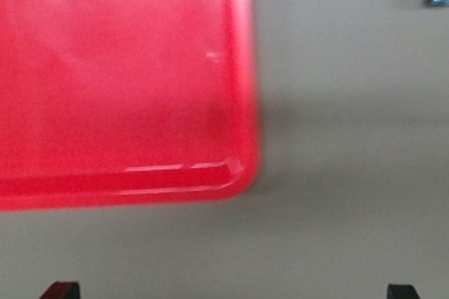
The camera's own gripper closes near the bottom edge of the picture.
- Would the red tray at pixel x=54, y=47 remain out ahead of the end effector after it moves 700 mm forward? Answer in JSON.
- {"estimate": false}
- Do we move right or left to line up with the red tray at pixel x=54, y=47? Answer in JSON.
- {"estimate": "left"}
